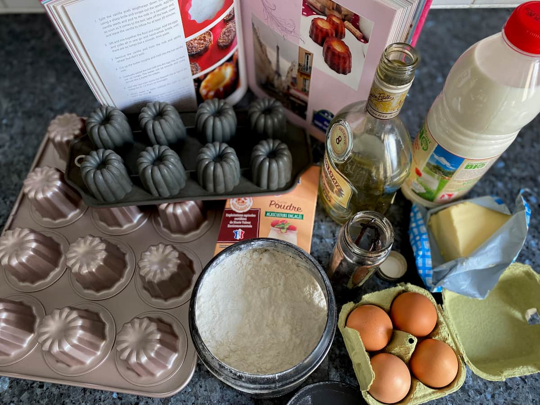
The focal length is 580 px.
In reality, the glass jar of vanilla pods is 5 centimeters wide.
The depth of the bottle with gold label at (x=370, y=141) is 55 centimeters.
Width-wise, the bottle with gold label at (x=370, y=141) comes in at 8 centimeters.
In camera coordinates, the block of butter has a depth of 59 centimeters.
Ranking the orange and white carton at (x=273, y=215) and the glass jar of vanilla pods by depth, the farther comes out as the orange and white carton.
